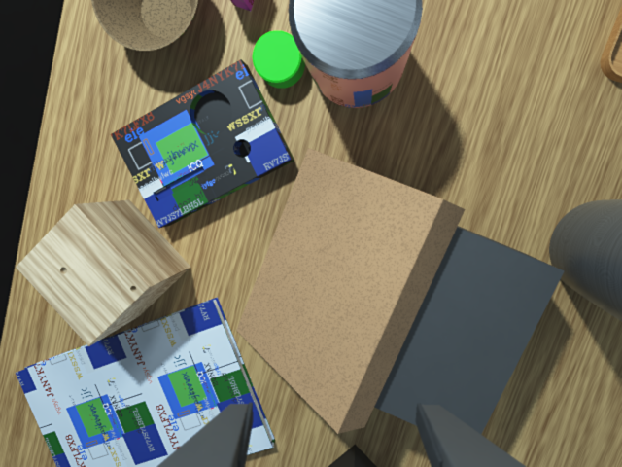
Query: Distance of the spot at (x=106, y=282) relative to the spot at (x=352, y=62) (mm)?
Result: 224
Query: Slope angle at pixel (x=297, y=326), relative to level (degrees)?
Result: 40
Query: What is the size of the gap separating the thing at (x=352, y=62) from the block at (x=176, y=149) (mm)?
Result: 42
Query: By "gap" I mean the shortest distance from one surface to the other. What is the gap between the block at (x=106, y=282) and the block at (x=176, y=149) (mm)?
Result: 11
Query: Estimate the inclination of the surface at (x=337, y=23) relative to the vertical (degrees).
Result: 90
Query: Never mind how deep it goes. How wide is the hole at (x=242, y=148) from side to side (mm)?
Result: 14
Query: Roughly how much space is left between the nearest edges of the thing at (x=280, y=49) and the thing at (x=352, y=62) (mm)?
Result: 4
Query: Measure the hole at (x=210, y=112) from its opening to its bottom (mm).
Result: 10
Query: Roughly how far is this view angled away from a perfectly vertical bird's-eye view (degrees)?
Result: 10
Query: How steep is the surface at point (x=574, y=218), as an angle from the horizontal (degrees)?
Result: 86
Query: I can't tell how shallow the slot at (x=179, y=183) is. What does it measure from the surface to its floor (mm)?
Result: 4
